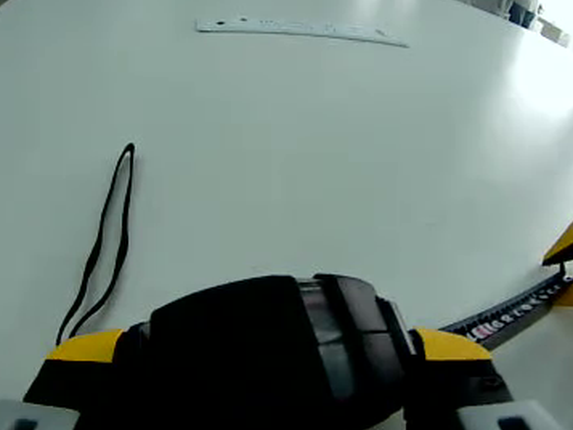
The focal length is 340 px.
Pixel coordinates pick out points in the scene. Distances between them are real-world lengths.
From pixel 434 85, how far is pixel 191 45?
0.915ft

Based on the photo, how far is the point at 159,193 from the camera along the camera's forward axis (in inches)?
7.42

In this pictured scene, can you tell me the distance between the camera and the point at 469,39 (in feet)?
1.83

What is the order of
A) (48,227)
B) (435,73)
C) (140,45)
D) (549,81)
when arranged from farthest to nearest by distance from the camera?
(549,81)
(435,73)
(140,45)
(48,227)

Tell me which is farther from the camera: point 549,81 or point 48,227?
point 549,81

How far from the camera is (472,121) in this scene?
1.020 ft

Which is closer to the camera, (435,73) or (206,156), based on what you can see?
(206,156)

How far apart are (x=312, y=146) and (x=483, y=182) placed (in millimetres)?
148

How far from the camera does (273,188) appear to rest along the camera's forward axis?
20.5 centimetres

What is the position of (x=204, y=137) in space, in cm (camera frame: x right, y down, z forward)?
(-5.7, -5.3, 22.6)

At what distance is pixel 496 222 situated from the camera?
8.57 inches

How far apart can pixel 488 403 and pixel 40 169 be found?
25.7 cm

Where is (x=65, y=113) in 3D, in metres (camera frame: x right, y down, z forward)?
(-0.178, -0.077, 0.220)

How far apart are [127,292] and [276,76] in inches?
9.20

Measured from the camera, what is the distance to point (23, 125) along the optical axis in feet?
0.67

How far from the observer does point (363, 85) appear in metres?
0.31

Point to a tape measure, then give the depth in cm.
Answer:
(267,392), 6.4 cm

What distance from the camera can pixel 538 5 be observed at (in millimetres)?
2761

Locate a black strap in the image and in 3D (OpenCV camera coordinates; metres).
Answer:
(106, 241), at (-0.095, 0.016, 0.162)
